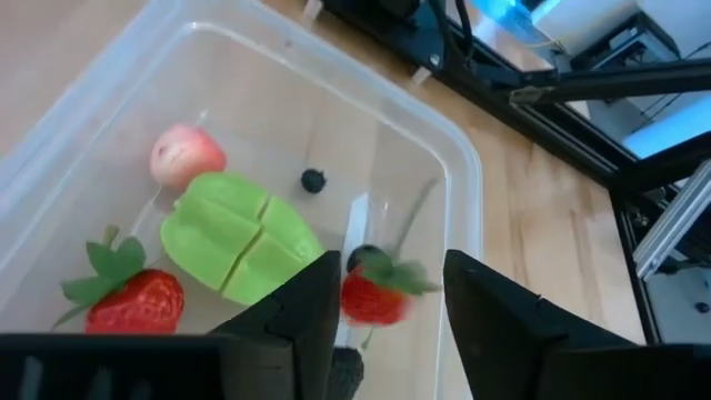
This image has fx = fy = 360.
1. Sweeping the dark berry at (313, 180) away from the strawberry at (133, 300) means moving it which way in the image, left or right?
right
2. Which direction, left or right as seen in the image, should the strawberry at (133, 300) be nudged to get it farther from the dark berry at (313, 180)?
left
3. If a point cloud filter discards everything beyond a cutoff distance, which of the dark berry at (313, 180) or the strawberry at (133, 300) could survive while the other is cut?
the strawberry
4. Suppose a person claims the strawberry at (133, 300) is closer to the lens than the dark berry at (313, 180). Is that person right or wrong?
right
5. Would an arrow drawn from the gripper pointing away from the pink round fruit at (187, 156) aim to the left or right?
right
